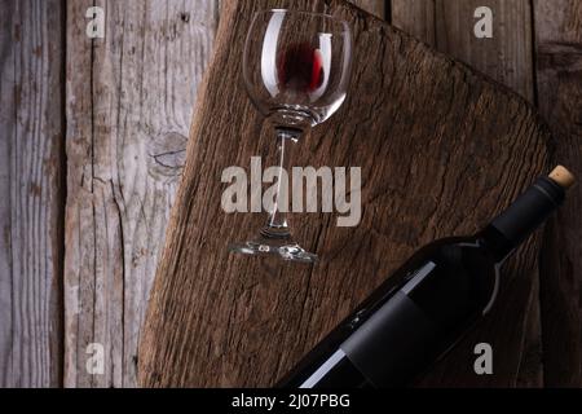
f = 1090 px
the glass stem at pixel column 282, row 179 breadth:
1.0 centimeters
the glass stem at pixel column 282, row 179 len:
9.3 centimeters
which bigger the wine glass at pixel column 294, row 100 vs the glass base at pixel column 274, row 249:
the wine glass
